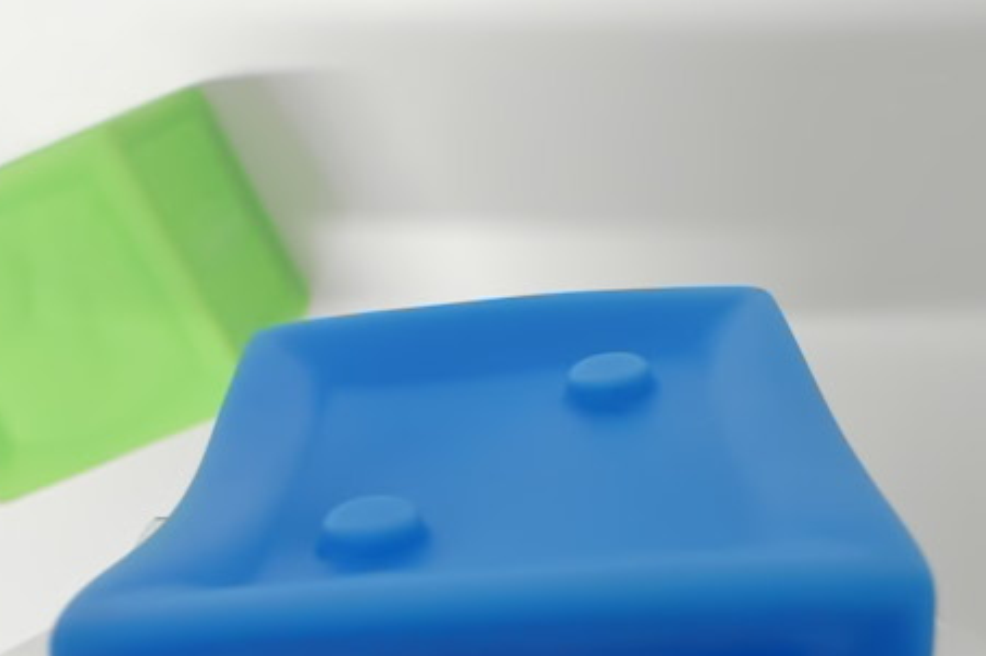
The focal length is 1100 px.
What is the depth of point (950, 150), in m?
0.237
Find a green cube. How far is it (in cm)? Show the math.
Pixel: (72, 303)
Endpoints: (19, 160), (153, 438)
Size in pixels = sqrt((153 - 19)^2 + (438 - 160)^2) = 309 px
Actual size: about 5.5 cm
Distance = focal length * actual size / size in pixels = 1100 * 5.5 / 309 = 19.6 cm
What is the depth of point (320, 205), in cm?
24.2
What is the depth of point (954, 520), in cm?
26.2
